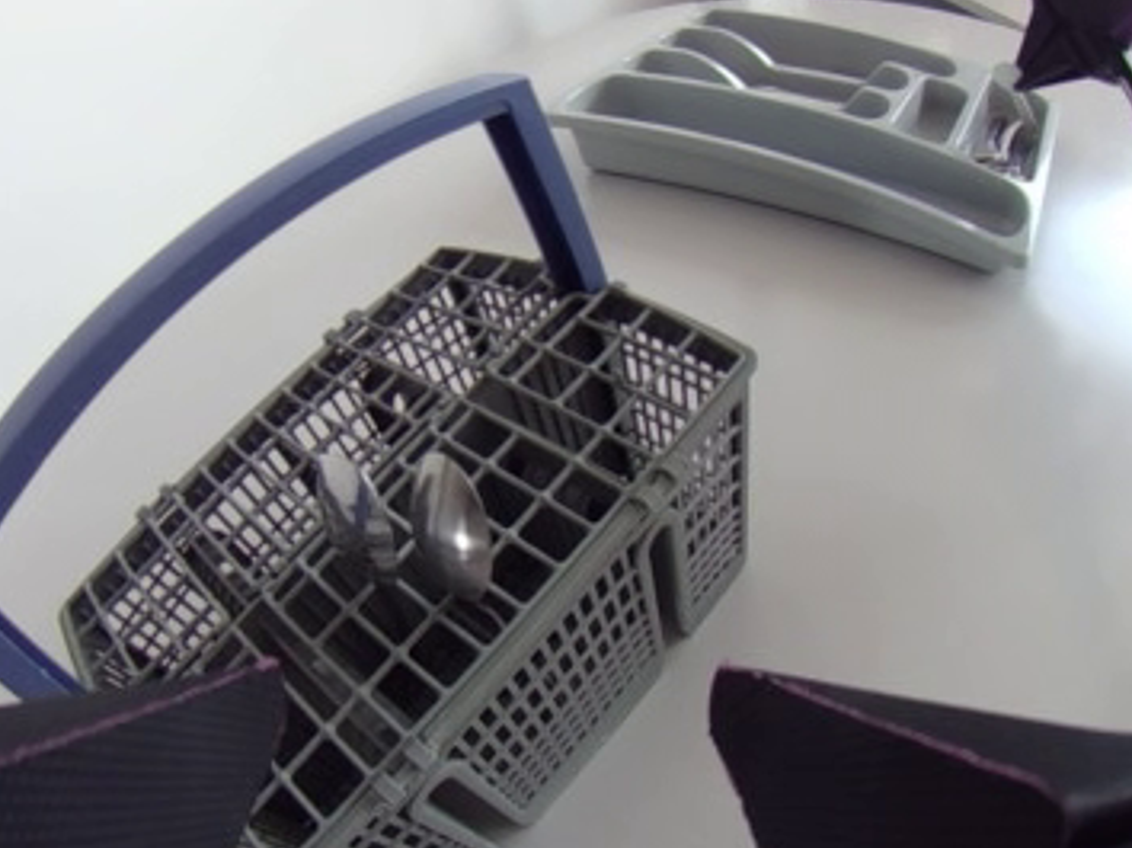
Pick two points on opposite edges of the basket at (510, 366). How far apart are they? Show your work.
Physical span ≈ 17.9 cm
Edges: (258, 408), (606, 738)
Span in the image = sqrt((606 - 258)^2 + (738 - 408)^2) = 480 px
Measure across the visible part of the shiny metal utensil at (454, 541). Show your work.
Physical span ≈ 3.9 cm
Edges: (432, 453), (468, 598)
Span in the image = sqrt((468 - 432)^2 + (598 - 453)^2) = 149 px
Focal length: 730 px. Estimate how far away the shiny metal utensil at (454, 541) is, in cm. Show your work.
Distance = focal length * physical span / span in the image = 730 * 3.9 / 149 = 19.1 cm
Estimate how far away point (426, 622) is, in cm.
18.7
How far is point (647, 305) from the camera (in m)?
0.231
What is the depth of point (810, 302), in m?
0.381
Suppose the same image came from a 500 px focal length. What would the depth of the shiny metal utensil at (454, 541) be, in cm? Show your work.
Distance = focal length * physical span / span in the image = 500 * 3.9 / 149 = 13.1 cm
